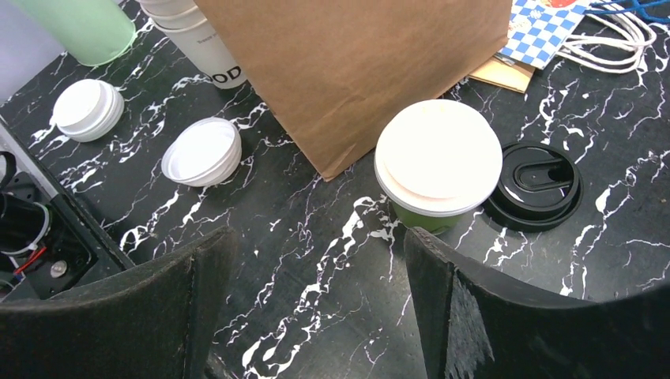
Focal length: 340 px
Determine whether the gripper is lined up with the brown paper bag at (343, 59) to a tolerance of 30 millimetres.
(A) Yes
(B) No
A

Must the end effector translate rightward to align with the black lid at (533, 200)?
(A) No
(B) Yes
B

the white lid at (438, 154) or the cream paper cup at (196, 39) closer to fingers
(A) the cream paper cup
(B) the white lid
B

